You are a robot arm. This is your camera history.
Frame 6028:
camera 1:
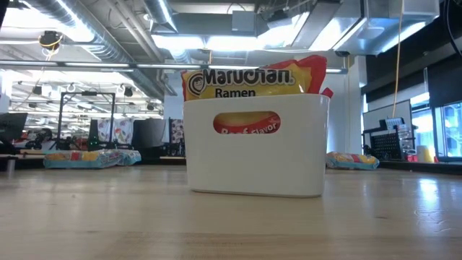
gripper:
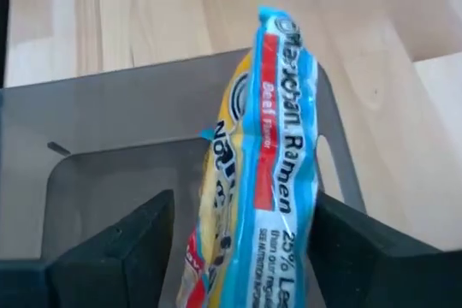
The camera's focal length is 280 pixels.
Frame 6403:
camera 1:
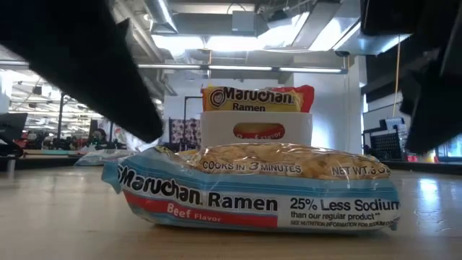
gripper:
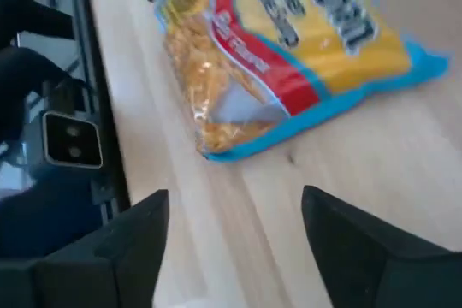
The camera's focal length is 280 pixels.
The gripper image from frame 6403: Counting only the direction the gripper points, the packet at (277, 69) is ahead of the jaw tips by 40 mm.
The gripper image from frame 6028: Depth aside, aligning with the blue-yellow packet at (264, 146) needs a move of 6 mm right and 30 mm up.
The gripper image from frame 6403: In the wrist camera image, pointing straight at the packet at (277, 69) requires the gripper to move up.
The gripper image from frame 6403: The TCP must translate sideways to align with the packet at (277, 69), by 22 mm right.
